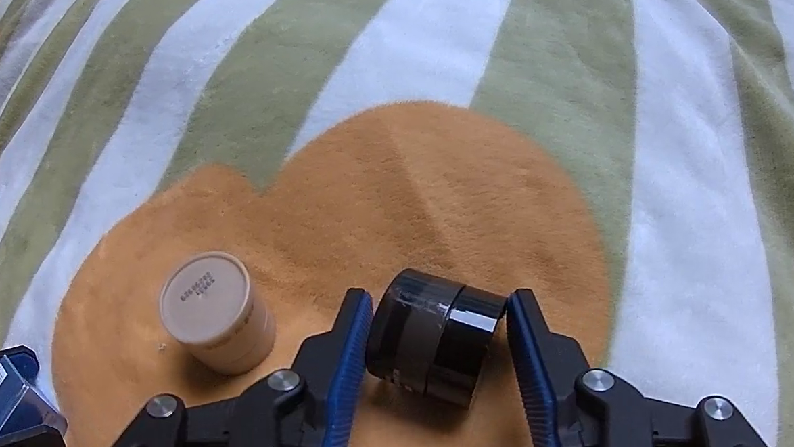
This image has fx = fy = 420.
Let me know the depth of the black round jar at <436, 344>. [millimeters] Roughly 109 mm from the viewpoint.
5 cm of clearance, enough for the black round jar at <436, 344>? Yes
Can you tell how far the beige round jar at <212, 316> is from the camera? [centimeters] Looks like 10.9 cm.
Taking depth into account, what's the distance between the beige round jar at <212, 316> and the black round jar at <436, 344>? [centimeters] About 6.8 cm.
